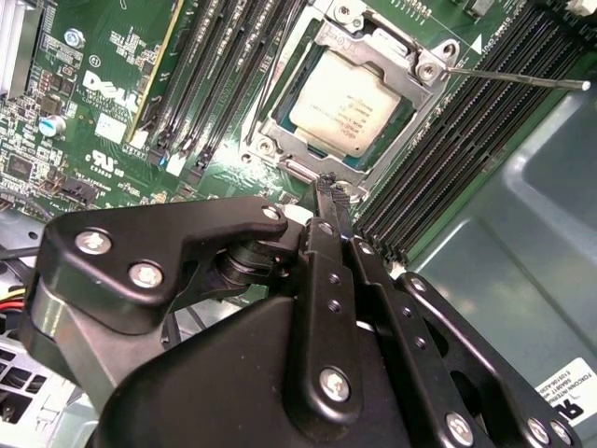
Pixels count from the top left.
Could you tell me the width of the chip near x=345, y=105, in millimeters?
About 43 mm, judging by the image.

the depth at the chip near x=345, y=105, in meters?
Around 0.173 m.

